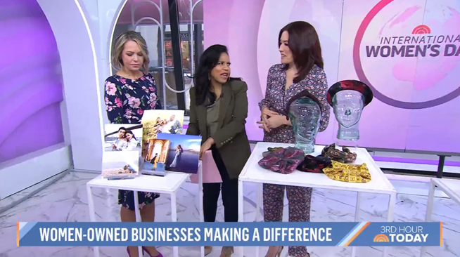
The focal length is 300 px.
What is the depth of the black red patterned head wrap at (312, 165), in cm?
145.7
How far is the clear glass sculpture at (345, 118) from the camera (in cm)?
153.2
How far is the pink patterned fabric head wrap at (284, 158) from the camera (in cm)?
147.4
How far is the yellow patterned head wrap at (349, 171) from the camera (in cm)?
136.4
